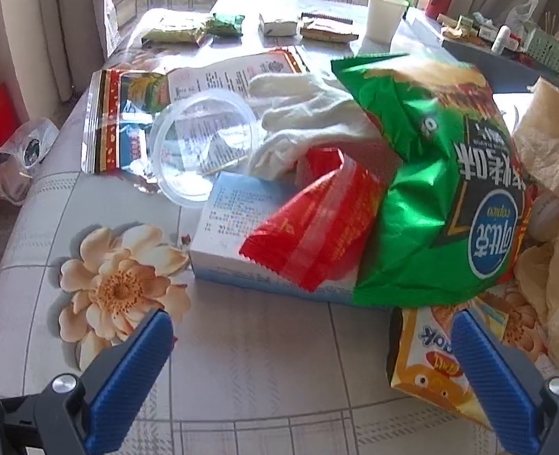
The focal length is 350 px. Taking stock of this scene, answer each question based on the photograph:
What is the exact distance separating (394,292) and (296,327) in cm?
6.2

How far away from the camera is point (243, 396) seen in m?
0.171

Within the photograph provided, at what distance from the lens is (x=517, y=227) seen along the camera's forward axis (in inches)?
7.80

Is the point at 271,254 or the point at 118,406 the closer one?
the point at 118,406

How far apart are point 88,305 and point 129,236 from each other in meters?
0.058

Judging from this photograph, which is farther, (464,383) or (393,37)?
(393,37)

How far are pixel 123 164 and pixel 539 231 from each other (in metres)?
0.362

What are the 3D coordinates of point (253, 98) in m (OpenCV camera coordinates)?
(-0.023, -0.109, 0.277)

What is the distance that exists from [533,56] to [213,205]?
1313 millimetres

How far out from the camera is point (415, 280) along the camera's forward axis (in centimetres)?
17.9

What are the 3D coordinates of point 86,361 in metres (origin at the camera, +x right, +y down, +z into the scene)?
(-0.115, 0.078, 0.169)

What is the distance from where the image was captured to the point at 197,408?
16.4 centimetres

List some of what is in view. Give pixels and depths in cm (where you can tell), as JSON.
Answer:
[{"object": "yellow snack packet", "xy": [426, 363], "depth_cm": 16.5}, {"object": "white box", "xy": [241, 234]}, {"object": "plaid-clothed table", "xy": [263, 380], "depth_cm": 17.8}]

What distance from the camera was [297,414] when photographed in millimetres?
167

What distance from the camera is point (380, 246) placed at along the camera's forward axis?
18.5cm

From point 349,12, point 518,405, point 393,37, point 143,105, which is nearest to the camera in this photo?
point 518,405

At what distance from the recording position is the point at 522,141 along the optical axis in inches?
8.86

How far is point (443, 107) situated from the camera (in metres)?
0.183
